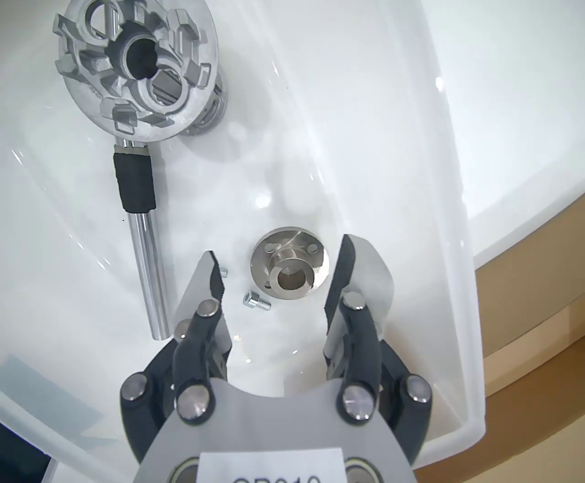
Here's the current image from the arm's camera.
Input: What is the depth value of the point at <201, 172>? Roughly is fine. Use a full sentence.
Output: In this image, the depth of the point at <201, 172> is roughly 6 inches.
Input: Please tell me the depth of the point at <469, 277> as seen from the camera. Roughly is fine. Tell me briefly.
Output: The point at <469, 277> sits 7 inches from the camera.
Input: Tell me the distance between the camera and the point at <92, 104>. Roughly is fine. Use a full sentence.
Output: The point at <92, 104> lies at roughly 3 inches from the camera.
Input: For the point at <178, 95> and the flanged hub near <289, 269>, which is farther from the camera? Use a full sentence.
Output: Of the point at <178, 95> and the flanged hub near <289, 269>, the one farther from the camera is the flanged hub near <289, 269>.
